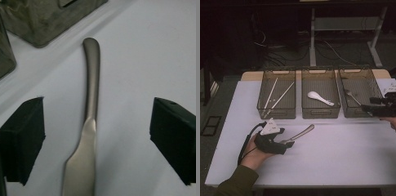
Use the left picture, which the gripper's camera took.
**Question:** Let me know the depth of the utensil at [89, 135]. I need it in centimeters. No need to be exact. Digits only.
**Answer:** 14

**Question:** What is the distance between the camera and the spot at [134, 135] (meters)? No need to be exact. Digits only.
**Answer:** 0.15

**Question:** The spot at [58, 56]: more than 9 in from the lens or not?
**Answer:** No

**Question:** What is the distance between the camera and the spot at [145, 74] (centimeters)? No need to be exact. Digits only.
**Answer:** 19

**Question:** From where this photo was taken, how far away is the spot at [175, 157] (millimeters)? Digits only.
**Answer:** 81

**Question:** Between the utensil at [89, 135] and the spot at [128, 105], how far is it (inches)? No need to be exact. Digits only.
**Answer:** 2

